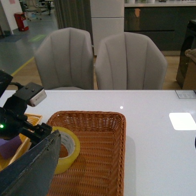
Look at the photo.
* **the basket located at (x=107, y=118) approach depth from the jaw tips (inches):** 14.1
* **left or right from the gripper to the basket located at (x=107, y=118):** left
